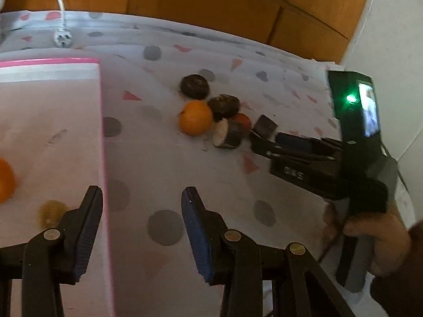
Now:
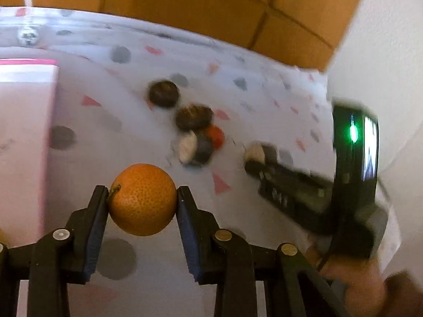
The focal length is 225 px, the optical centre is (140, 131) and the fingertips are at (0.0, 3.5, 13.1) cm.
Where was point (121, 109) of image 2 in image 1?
[159, 101]
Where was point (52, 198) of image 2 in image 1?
[109, 178]
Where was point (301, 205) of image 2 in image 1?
[315, 176]
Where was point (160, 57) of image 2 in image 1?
[188, 54]
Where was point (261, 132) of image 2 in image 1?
[283, 120]
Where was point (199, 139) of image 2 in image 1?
[230, 125]
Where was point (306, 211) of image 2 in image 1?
[320, 181]
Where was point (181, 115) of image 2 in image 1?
[212, 105]
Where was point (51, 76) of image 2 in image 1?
[95, 73]
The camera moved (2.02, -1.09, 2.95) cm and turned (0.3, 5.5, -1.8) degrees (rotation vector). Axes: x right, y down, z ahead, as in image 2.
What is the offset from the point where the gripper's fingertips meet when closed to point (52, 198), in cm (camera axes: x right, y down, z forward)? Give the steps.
Same point in image 1: (109, 178)
Lens distortion: too large to triangulate
Estimated depth ≈ 15.9 cm
Right of the camera ≈ -6.8 cm
Down from the camera ≈ 5.2 cm
From the fingertips = (right, down, depth) − fingertips = (-6.8, 5.2, 15.9) − (0.0, 3.5, 13.1) = (-6.8, 1.7, 2.8) cm
Between the fingers? no
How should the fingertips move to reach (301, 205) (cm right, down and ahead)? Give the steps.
Same point in image 1: (315, 176)
Lens distortion: too large to triangulate
Estimated depth ≈ 13.0 cm
Right of the camera ≈ 12.0 cm
Down from the camera ≈ 5.6 cm
From the fingertips = (right, down, depth) − fingertips = (12.0, 5.6, 13.0) − (0.0, 3.5, 13.1) = (12.0, 2.1, -0.1) cm
Between the fingers? no
